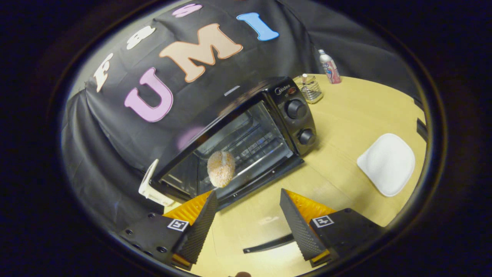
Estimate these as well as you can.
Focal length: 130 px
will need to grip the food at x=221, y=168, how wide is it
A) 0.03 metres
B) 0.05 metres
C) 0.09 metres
B)
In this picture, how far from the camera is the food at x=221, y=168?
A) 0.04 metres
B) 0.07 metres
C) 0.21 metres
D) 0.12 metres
C)
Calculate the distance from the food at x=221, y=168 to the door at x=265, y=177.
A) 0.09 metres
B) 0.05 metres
A)
